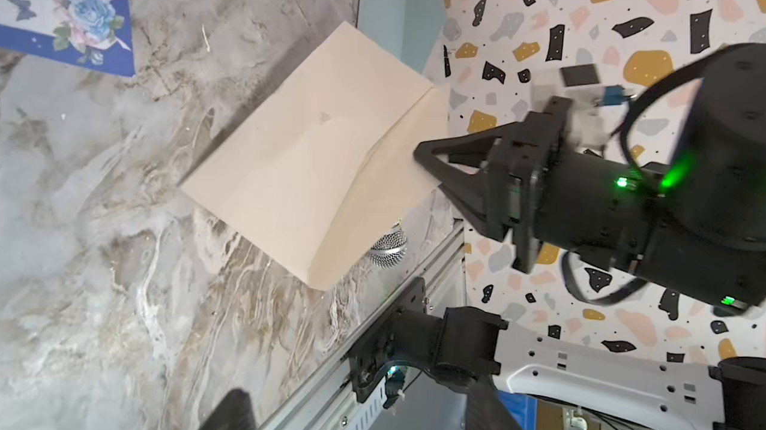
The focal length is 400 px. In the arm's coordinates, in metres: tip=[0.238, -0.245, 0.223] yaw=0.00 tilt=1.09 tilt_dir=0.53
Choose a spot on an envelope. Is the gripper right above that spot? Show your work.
Envelope: pixel (310, 180)
Spot straight below the gripper: (8, 286)
Gap right in the picture ≈ 0.160 m
Gap up in the picture ≈ 0.048 m
Picture right, in the arm's axes = (cos(yaw), sin(yaw)) = (cos(0.00), sin(0.00)) = (1.000, 0.000)
Picture up, in the arm's axes = (-sin(yaw), cos(yaw)) = (0.000, 1.000)
Move = gap right × picture right + gap up × picture up = 0.160 × (1.000, 0.000) + 0.048 × (0.000, 1.000) = (0.160, 0.048) m
New position = tip + move = (0.238, -0.245) + (0.160, 0.048) = (0.398, -0.197) m
Length of the move = √(0.160² + 0.048²) = 0.167 m
Lined up (within 0.02 m)? 0.167 ≥ 0.02, so no
